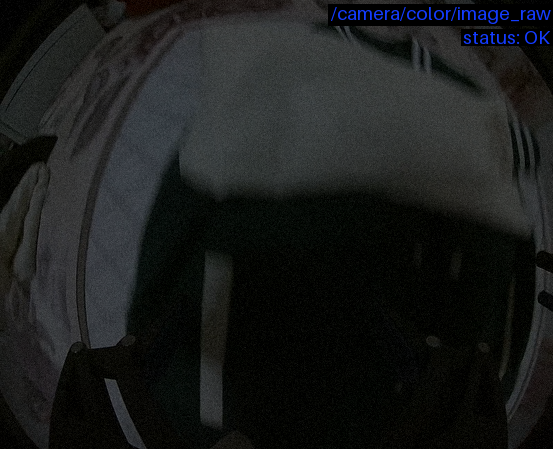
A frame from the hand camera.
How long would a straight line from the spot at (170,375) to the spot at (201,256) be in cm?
~12.8 centimeters

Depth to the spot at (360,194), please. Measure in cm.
~17.2 centimeters

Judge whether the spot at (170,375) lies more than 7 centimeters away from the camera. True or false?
true

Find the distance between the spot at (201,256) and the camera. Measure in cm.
~17.1 centimeters

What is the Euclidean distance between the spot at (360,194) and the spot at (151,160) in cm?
~21.5 centimeters

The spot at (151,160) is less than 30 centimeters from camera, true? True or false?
true

